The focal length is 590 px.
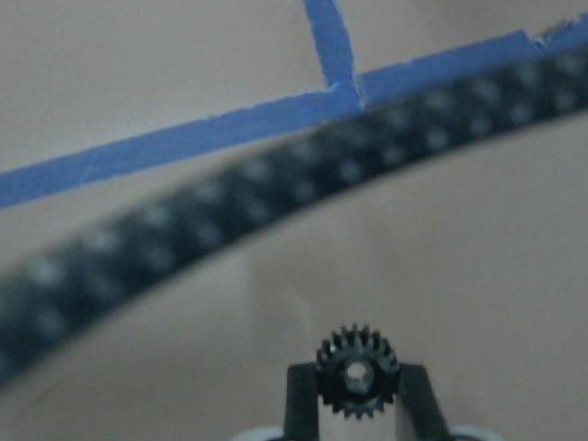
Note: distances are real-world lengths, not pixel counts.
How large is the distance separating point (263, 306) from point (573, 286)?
0.307 ft

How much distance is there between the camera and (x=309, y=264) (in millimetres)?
175

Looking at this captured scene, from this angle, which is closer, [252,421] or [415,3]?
[415,3]

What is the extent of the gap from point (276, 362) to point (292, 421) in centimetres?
5.0

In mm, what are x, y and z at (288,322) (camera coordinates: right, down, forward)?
(-1, 31, 178)

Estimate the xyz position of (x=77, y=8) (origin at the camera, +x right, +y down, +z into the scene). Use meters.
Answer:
(-0.061, -0.060, 0.163)

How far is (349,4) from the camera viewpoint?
0.533 feet

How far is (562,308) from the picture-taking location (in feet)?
0.58

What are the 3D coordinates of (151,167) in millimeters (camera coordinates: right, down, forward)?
(-41, -15, 171)

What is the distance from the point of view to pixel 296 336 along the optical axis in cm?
17.9

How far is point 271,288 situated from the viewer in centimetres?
17.7

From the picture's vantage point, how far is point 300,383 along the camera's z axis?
14.9cm

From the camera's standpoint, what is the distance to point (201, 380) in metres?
0.18

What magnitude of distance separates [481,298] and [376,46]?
81 mm

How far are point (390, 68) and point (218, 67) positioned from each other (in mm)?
49

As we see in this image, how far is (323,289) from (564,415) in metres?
0.09

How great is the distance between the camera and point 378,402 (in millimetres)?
149

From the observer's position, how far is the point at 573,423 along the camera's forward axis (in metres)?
0.18
